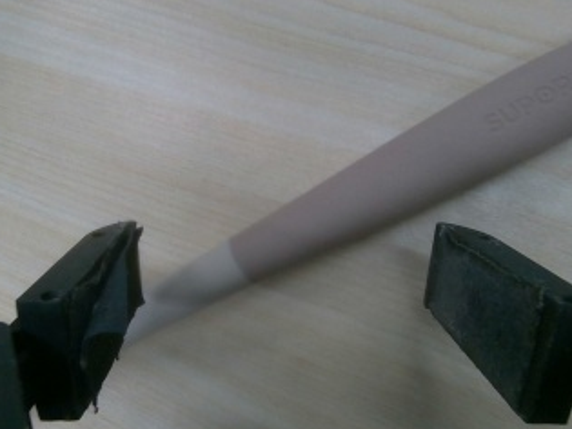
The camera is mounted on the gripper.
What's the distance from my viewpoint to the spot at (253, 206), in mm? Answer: Maybe 130 mm.
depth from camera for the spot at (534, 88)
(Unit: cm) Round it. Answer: Close to 11 cm.
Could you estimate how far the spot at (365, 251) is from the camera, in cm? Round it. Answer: It's about 13 cm away.
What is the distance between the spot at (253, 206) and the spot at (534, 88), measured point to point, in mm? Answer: Straight line: 86 mm.
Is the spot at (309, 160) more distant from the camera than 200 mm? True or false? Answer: false
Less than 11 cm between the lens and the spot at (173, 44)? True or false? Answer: false
